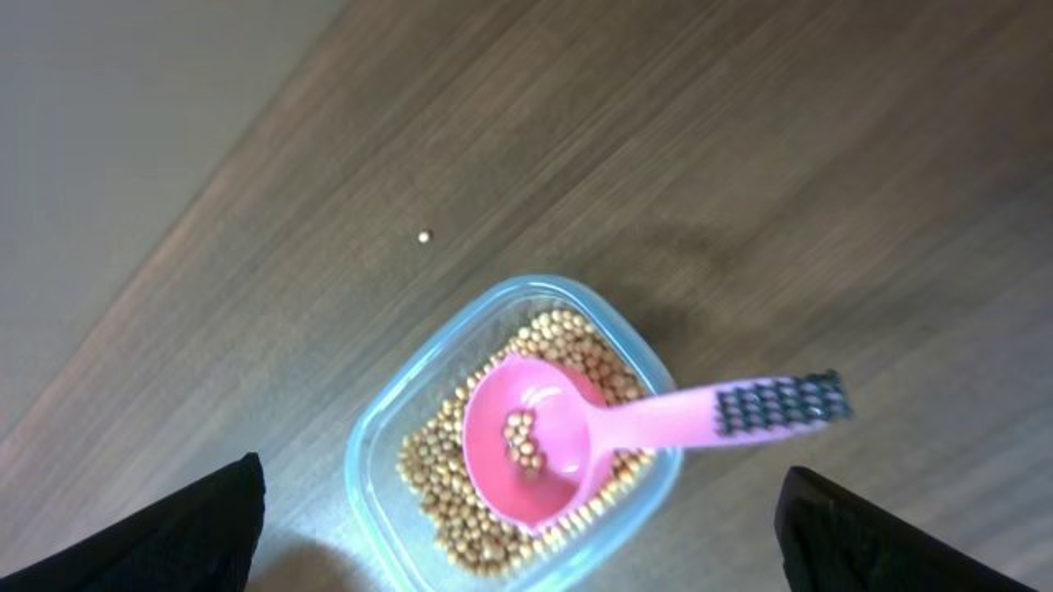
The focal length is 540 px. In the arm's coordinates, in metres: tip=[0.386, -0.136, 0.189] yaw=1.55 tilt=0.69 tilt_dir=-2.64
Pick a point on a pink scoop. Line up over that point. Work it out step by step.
Pink scoop: pixel (678, 420)
Spot straight below the gripper: (640, 433)
Offset right in the image ≈ 0.015 m
Offset up in the image ≈ 0.005 m
Image right, in the arm's axes = (cos(yaw), sin(yaw)) = (cos(1.55), sin(1.55)) = (0.021, 1.000)
Image up, in the arm's axes = (-sin(yaw), cos(yaw)) = (-1.000, 0.021)
Move = offset right · image right + offset up · image up = 0.015 · (0.021, 1.000) + 0.005 · (-1.000, 0.021) = (-0.005, 0.015) m
Target = tip + move = (0.386, -0.136) + (-0.005, 0.015) = (0.381, -0.121) m
Length of the move = √((-0.005)² + 0.015²) = 0.016 m
Lined up to begin with (within 0.02 m)? 0.016 < 0.02, so yes
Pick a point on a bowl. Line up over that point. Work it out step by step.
Bowl: pixel (473, 336)
Spot straight below the gripper: (640, 433)
Offset right in the image ≈ -0.081 m
Offset up in the image ≈ 0.040 m
Image right, in the arm's axes = (cos(yaw), sin(yaw)) = (cos(1.55), sin(1.55)) = (0.021, 1.000)
Image up, in the arm's axes = (-sin(yaw), cos(yaw)) = (-1.000, 0.021)
Move = offset right · image right + offset up · image up = -0.081 · (0.021, 1.000) + 0.040 · (-1.000, 0.021) = (-0.042, -0.080) m
Target = tip + move = (0.386, -0.136) + (-0.042, -0.080) = (0.344, -0.216) m
Length of the move = √((-0.042)² + (-0.080)²) = 0.090 m
Lined up to begin with (within 0.02 m)? 0.090 ≥ 0.02, so no
